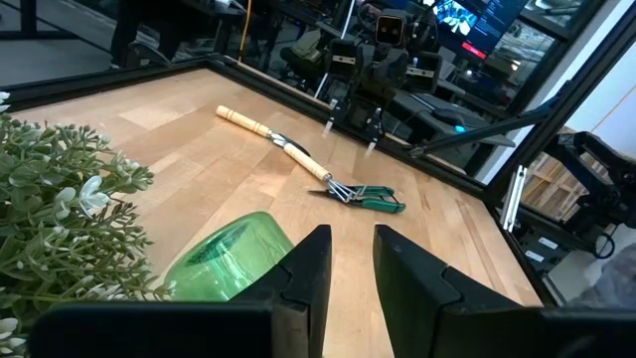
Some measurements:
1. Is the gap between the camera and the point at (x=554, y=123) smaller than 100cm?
Yes
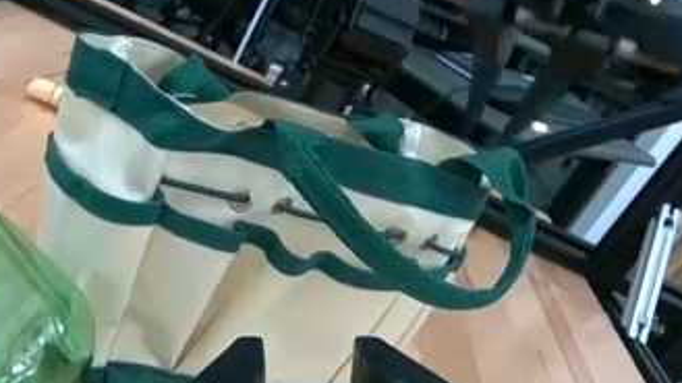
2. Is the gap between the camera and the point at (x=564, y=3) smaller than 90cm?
Yes
